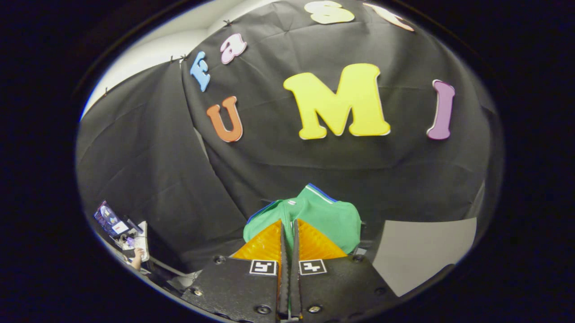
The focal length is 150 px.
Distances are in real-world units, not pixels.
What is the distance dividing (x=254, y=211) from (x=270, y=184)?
1.614 feet

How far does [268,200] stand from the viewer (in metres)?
1.059

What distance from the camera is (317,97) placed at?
477 millimetres

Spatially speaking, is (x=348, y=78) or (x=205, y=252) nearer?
(x=348, y=78)

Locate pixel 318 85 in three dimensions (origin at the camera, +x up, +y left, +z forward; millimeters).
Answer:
(326, -98, 444)

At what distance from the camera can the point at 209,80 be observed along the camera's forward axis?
619mm

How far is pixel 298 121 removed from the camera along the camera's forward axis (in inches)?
22.79

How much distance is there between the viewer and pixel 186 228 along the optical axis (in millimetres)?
858

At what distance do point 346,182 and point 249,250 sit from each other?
663 millimetres

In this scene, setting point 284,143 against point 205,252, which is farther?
point 205,252

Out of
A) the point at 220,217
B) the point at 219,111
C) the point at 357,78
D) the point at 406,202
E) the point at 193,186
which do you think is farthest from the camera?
the point at 220,217

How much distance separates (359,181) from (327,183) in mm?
167

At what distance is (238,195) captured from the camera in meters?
1.157

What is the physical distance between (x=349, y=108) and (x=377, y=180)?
39.2cm

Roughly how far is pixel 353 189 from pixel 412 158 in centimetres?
34.7

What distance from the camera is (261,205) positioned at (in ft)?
3.847

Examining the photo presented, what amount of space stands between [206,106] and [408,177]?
4.047ft

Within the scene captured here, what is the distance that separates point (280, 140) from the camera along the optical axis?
0.681 metres

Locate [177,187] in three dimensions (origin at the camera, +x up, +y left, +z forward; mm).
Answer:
(-205, 850, 812)

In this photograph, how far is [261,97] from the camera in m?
0.573

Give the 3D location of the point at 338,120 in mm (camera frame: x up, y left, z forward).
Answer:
(187, -176, 502)

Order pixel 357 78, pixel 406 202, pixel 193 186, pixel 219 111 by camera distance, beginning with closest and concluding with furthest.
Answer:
pixel 357 78, pixel 406 202, pixel 219 111, pixel 193 186

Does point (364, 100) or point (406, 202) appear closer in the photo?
point (364, 100)
